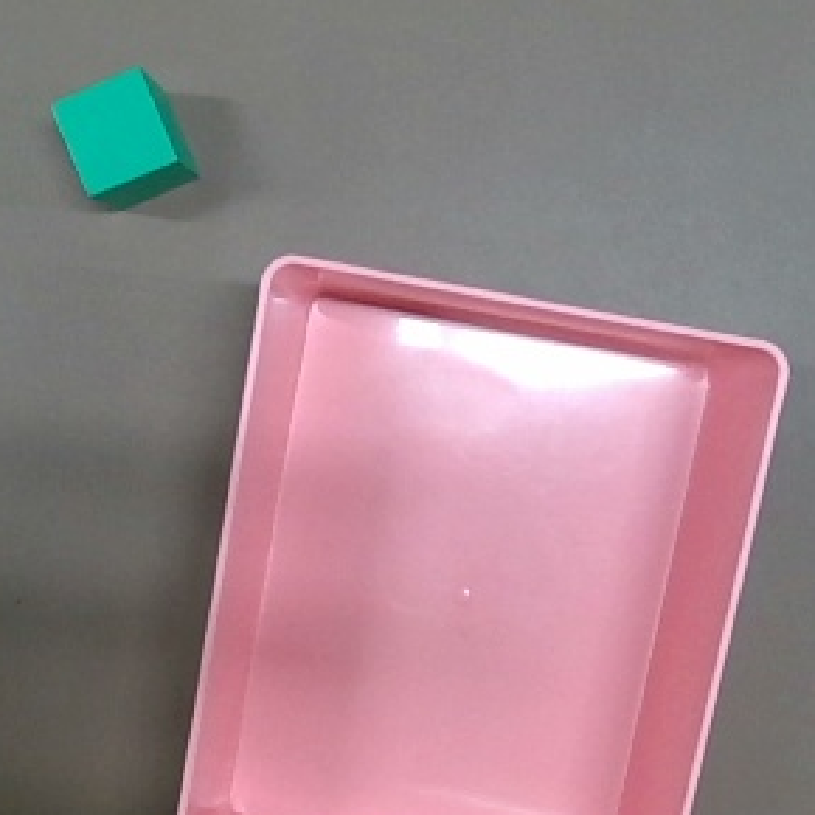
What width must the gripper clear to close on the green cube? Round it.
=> 5 cm.
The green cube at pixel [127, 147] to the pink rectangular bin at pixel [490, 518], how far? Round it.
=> 27 cm.
